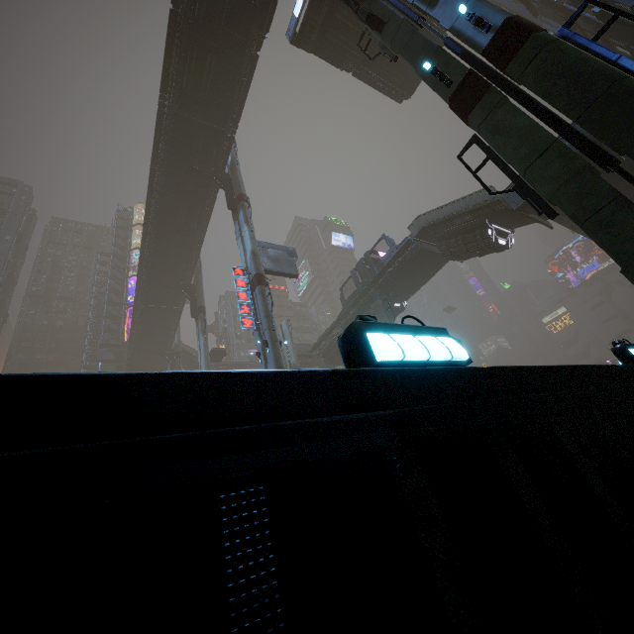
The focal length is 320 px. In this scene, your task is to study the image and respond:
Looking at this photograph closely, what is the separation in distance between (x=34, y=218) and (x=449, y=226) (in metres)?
88.7

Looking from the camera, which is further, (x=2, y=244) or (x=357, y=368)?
(x=2, y=244)

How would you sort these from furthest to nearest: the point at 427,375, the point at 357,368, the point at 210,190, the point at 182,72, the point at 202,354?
the point at 202,354 > the point at 210,190 > the point at 182,72 > the point at 427,375 > the point at 357,368

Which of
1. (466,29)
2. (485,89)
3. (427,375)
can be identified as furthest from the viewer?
(466,29)

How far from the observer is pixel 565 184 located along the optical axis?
6547 millimetres

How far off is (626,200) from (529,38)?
4661mm

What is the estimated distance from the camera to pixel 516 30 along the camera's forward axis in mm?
7555

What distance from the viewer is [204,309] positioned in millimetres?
36750

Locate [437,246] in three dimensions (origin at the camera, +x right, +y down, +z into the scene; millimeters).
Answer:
(9379, -5520, 24703)

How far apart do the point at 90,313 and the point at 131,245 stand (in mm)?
15358

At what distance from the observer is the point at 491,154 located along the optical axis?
26.9ft

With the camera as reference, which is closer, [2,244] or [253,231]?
[253,231]

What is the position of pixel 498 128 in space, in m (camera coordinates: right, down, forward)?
(4.46, -4.63, 7.79)

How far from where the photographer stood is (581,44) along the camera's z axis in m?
6.71

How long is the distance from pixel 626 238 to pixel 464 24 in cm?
761

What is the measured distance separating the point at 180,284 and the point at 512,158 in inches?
1470

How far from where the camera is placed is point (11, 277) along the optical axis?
60.6m

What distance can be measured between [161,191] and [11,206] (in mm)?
57834

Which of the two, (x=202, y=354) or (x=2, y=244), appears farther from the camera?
(x=2, y=244)

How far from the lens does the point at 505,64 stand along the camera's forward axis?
7719 millimetres

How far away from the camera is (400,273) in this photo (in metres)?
27.8

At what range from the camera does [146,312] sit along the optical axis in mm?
41250

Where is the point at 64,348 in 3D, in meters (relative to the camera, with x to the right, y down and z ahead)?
(-59.60, 7.38, 74.94)
